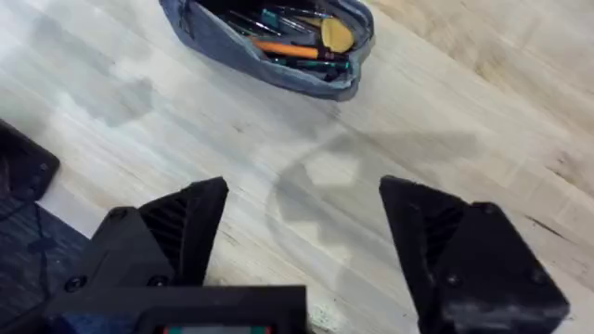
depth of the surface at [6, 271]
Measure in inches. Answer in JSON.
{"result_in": 56.7}
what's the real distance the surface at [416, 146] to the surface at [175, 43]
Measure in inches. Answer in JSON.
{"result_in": 12.7}
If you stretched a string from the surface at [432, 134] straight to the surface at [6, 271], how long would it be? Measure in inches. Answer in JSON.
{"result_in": 71.5}
